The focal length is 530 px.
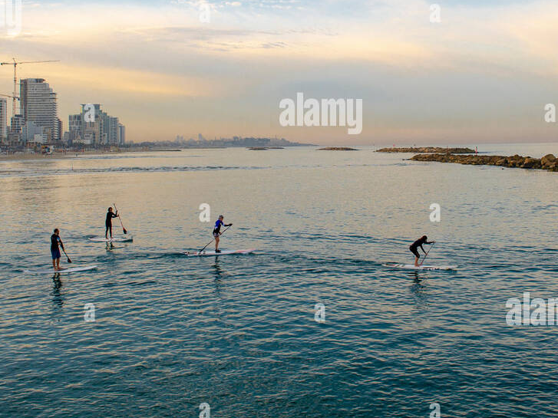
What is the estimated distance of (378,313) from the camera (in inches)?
950

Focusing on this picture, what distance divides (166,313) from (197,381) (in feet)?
25.7

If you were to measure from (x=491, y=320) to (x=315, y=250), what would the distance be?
57.7ft

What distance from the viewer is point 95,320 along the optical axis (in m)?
23.9

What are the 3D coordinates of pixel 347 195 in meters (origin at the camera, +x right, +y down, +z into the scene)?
(10.21, -1.97, 77.95)

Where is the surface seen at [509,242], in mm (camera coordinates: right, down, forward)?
(17431, 2560, 39321)

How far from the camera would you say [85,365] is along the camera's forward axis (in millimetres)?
18902

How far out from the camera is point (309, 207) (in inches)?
2550

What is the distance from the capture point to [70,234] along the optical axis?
47.2 meters

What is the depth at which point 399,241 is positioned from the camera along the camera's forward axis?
135ft

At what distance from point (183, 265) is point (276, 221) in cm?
2011

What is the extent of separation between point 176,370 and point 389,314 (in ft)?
32.6

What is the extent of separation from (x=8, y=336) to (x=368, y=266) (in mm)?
19647

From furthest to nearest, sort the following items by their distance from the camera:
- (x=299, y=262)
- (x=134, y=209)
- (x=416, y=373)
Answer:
(x=134, y=209), (x=299, y=262), (x=416, y=373)

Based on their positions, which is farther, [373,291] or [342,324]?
[373,291]

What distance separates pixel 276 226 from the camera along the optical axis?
1982 inches

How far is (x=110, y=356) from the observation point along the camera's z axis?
19.7 metres

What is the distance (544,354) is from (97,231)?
3919 centimetres

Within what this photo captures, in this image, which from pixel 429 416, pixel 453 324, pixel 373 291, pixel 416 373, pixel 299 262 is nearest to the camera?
pixel 429 416

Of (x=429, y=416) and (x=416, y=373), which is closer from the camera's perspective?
(x=429, y=416)

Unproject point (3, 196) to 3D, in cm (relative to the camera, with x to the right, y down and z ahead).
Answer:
(-3968, -205, 8073)

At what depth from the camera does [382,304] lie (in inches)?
1003

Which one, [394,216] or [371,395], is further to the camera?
[394,216]
